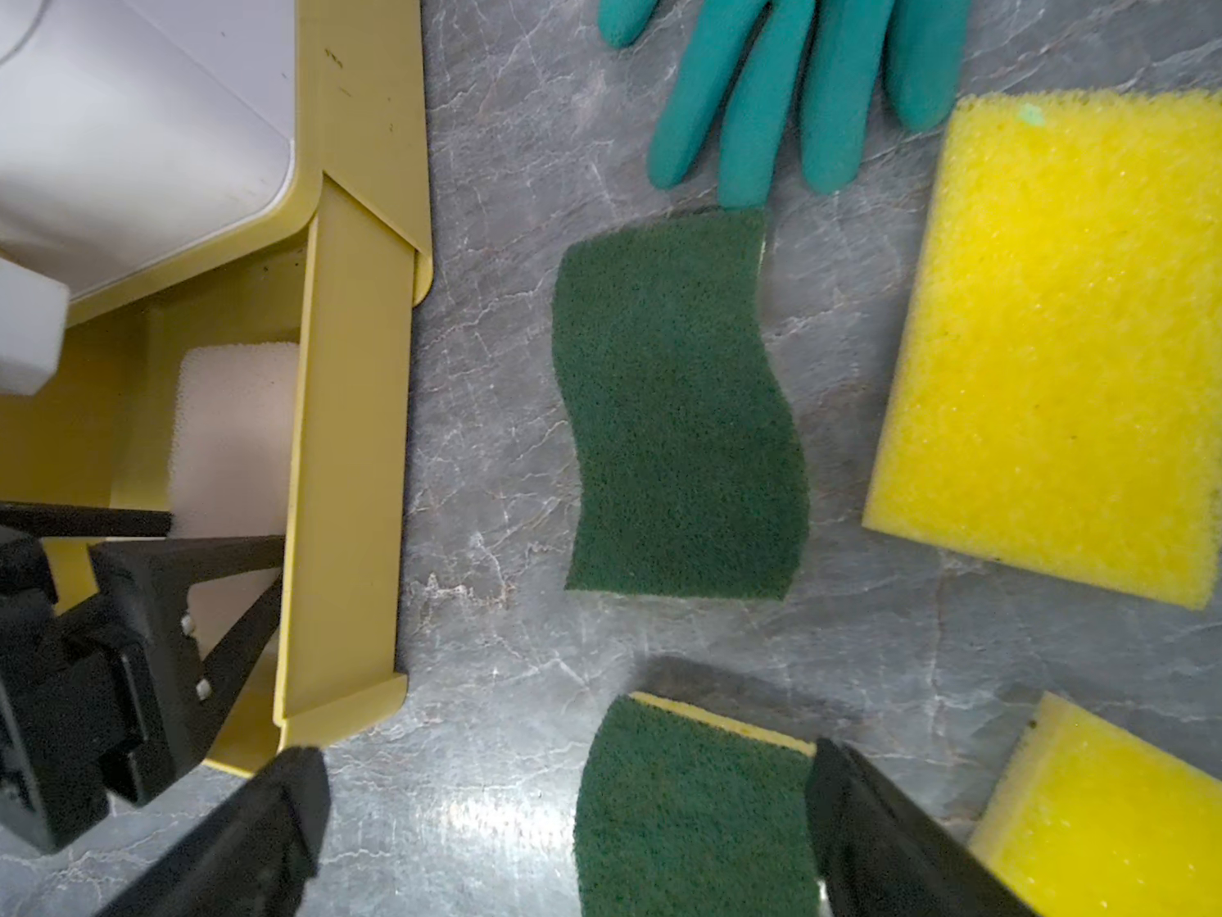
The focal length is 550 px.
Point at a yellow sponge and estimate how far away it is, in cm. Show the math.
Position in the image: (1106, 222)
Opposite edges: (1035, 570), (1134, 96)
Span in pixels = sqrt((1134 - 1035)**2 + (570 - 96)**2) = 484 px
Real span ~ 11.6 cm
Distance from the camera = focal length * real span / span in pixels = 550 * 11.6 / 484 = 13.2 cm
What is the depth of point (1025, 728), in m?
0.147
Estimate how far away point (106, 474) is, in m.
0.287
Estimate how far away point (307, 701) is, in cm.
17.5
